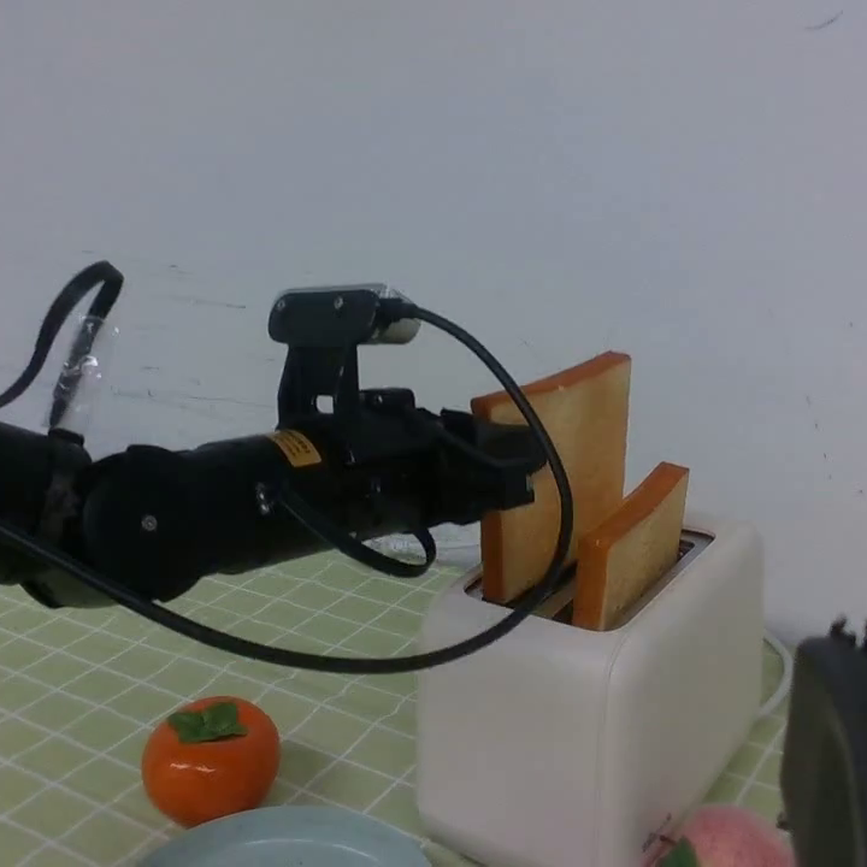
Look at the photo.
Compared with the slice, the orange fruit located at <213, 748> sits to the left in the photo.
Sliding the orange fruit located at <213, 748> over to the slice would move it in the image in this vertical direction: up.
